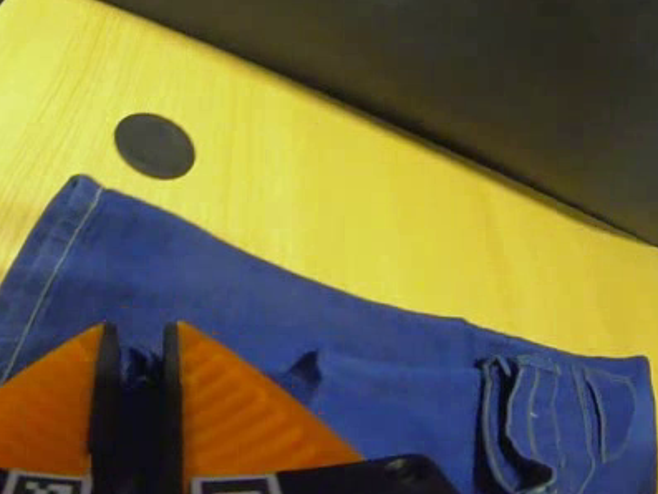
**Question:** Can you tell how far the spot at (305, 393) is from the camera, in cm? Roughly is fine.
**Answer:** 27

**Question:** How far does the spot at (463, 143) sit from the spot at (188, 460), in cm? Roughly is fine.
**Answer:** 46

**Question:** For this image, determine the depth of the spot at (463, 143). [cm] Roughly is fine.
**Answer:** 50

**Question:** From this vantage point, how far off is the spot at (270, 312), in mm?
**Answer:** 293

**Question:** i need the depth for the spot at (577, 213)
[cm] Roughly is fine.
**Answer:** 64

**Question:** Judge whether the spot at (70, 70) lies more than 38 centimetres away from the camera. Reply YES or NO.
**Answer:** NO

